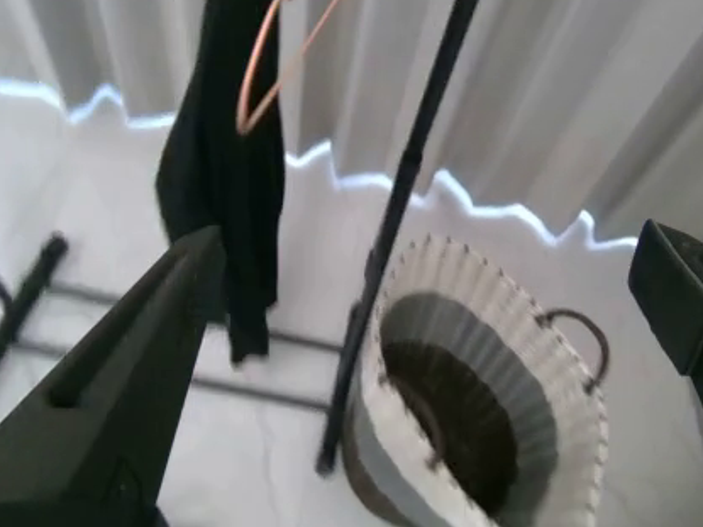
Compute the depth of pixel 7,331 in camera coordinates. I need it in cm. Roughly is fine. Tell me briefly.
That's 114 centimetres.
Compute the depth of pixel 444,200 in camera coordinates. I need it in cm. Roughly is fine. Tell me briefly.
That's 150 centimetres.
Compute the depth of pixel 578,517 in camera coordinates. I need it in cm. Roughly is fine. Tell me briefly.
That's 74 centimetres.
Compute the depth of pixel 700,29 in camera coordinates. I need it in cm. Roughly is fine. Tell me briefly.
That's 97 centimetres.
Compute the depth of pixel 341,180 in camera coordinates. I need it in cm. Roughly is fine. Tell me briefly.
That's 148 centimetres.
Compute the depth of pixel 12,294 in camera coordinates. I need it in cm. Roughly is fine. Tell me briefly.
That's 121 centimetres.
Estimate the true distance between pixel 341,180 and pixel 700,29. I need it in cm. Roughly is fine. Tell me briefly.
Estimated: 88 centimetres.
